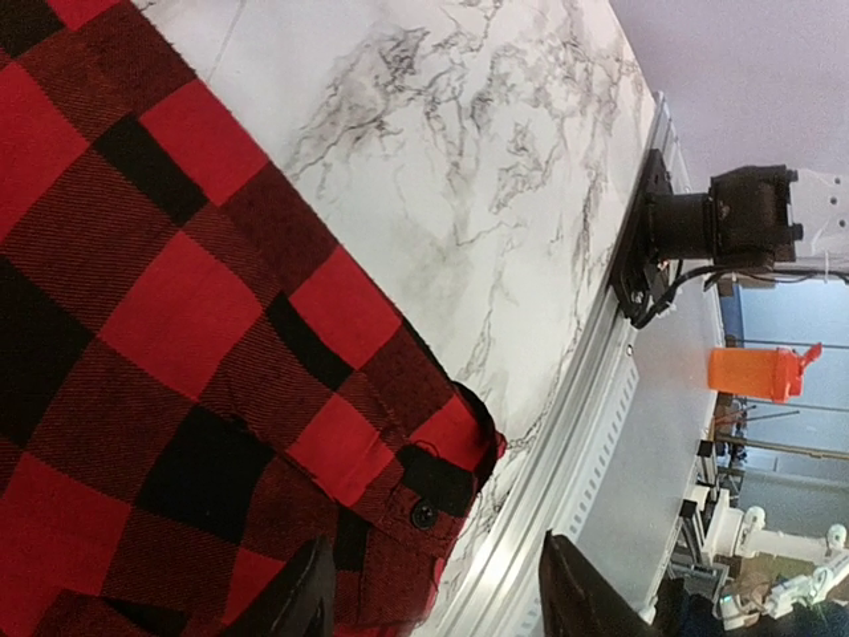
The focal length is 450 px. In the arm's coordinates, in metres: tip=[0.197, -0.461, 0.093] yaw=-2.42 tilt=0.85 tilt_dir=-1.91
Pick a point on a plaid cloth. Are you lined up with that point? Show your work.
Plaid cloth: at (222, 401)
Spot straight below the gripper: (292, 475)
Offset right in the image ≈ -0.022 m
Offset up in the image ≈ 0.030 m
Image right, in the arm's axes = (cos(yaw), sin(yaw)) = (cos(-2.42), sin(-2.42)) = (-0.751, -0.661)
Image up, in the arm's axes = (-sin(yaw), cos(yaw)) = (0.661, -0.751)
Move = offset right × image right + offset up × image up = -0.022 × (-0.751, -0.661) + 0.030 × (0.661, -0.751) = (0.036, -0.008) m
Goal = tip + move = (0.197, -0.461) + (0.036, -0.008) = (0.233, -0.469) m
Length of the move = √(0.036² + (-0.008)²) = 0.037 m
Lined up (within 0.02 m)? 0.037 ≥ 0.02, so no
